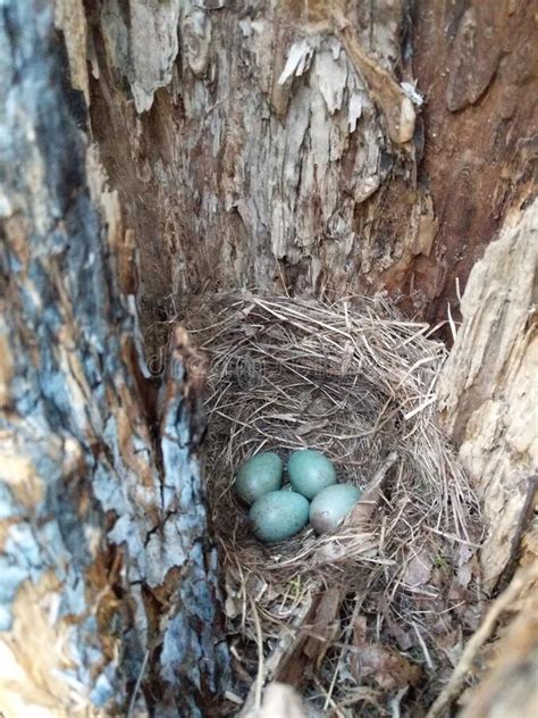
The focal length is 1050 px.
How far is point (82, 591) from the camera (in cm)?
37.4
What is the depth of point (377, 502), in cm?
46.9
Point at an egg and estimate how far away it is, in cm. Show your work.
Pixel: (278, 516)
Edges: (251, 527), (308, 502)
Size in the image = sqrt((308 - 251)^2 + (527 - 502)^2) = 62 px
Actual size: about 2.8 cm
Depth = focal length * actual size / size in the image = 1050 * 2.8 / 62 = 47.4 cm
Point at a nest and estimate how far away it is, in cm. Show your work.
Pixel: (386, 542)
Edges: (301, 300), (379, 712)
Size in the image = sqrt((379 - 301)^2 + (712 - 300)^2) = 419 px
Actual size: about 18.7 cm
Depth = focal length * actual size / size in the image = 1050 * 18.7 / 419 = 46.9 cm
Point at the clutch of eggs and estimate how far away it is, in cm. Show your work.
Pixel: (295, 501)
Edges: (236, 492), (360, 497)
Size in the image = sqrt((360 - 236)^2 + (497 - 492)^2) = 124 px
Actual size: about 5.8 cm
Depth = focal length * actual size / size in the image = 1050 * 5.8 / 124 = 49.1 cm
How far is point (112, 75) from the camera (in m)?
0.440
